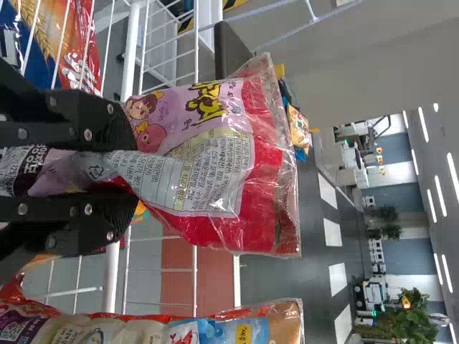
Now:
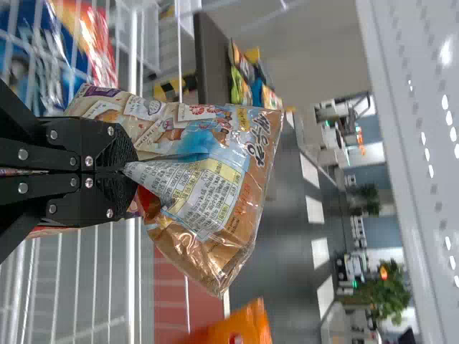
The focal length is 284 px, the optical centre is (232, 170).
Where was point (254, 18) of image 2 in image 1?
[279, 31]
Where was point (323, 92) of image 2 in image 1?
[352, 112]
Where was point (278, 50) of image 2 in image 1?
[305, 66]
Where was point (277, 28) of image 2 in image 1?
[305, 42]
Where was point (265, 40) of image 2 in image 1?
[291, 55]
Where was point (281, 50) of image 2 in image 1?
[308, 66]
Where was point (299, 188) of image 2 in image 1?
[316, 209]
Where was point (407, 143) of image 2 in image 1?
out of view
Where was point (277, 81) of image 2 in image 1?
[302, 99]
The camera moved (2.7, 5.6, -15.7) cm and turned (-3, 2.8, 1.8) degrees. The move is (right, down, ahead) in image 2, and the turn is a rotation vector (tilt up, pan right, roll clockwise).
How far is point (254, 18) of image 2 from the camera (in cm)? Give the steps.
Same point in image 1: (279, 31)
Lens distortion: small
Without the rotation = (279, 31) rotated by (3, -2.8, -1.8) degrees = (261, 12)
Parallax in x = 261 - 254 = 7 px, too small to triangulate
Depth by eye ≈ 152.3 cm
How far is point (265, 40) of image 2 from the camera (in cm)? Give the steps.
Same point in image 1: (291, 55)
Lens distortion: small
Without the rotation = (291, 55) rotated by (3, -2.8, -1.8) degrees = (274, 37)
Parallax in x = 274 - 265 = 9 px, too small to triangulate
Depth by eye ≈ 158.7 cm
